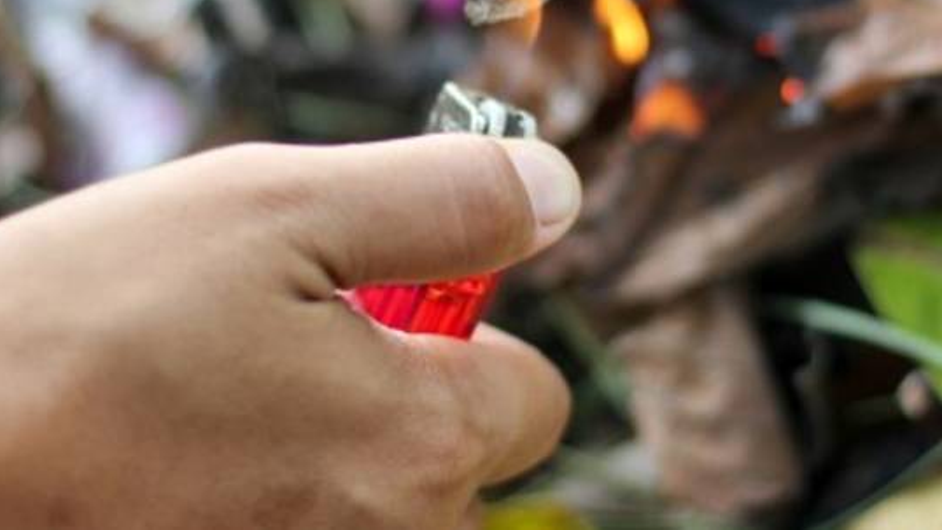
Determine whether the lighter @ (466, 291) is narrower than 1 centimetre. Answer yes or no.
no
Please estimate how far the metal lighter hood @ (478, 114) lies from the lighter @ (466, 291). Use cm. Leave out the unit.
3.0
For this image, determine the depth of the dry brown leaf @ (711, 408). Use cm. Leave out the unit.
49.8
